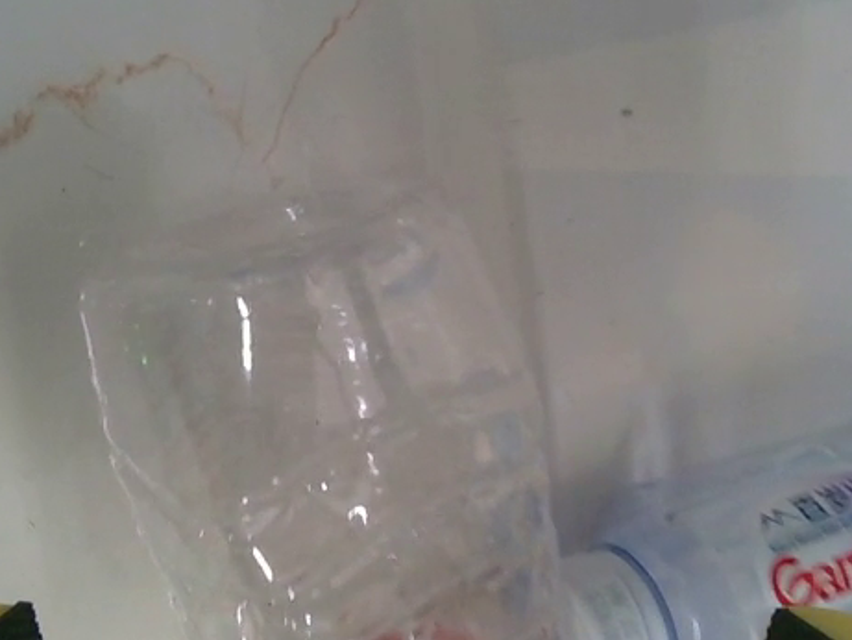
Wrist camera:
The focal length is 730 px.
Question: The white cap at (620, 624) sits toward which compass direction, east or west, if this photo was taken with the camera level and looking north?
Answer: east

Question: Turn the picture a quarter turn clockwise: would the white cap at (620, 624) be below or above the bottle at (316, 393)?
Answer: below

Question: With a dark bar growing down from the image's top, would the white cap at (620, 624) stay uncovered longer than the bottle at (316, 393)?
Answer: yes

